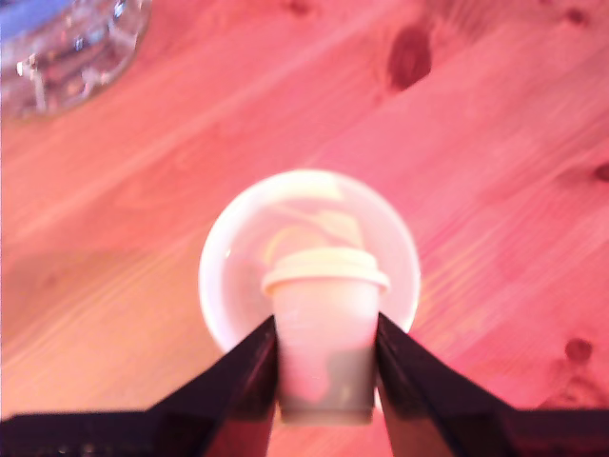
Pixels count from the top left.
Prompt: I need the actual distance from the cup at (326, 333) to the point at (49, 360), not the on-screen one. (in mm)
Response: Approximately 171 mm.

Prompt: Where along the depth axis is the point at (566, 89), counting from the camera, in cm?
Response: Approximately 24.2 cm.

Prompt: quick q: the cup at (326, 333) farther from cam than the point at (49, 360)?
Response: No.

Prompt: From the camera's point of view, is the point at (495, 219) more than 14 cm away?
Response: Yes.

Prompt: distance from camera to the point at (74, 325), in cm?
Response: Approximately 21.1 cm.

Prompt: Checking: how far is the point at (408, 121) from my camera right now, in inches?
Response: Approximately 9.3 in.

